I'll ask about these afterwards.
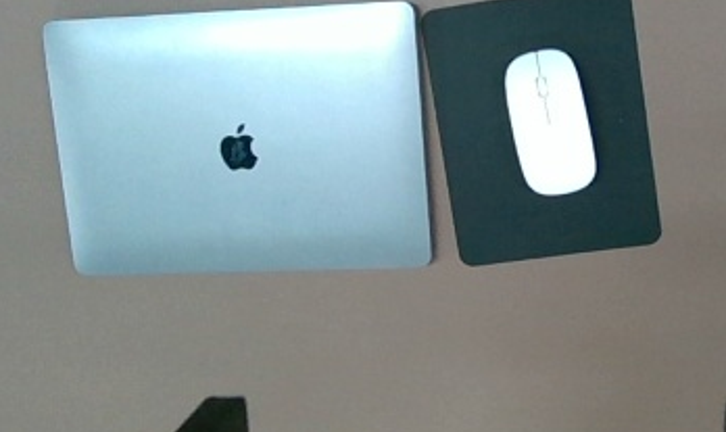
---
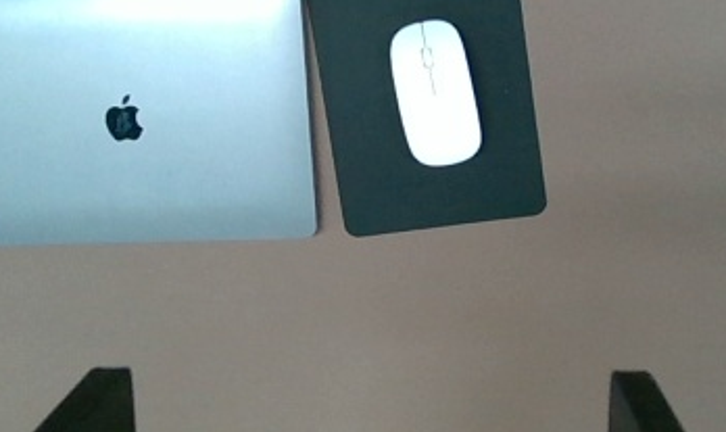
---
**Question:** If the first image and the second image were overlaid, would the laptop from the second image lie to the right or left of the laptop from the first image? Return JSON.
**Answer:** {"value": "left"}

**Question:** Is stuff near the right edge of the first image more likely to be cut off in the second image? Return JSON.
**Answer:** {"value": "no"}

